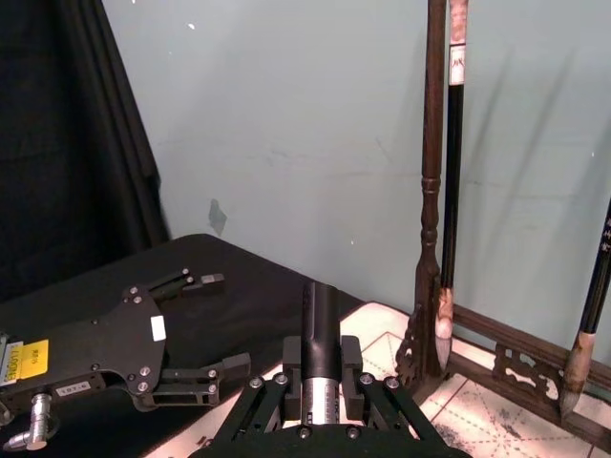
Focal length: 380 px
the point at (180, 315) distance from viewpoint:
50 cm
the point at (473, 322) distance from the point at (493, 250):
11 cm
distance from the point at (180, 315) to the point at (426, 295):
34 cm
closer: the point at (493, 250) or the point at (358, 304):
the point at (493, 250)
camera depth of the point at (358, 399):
14 cm
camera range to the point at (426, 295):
29 cm
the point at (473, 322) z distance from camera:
27 cm
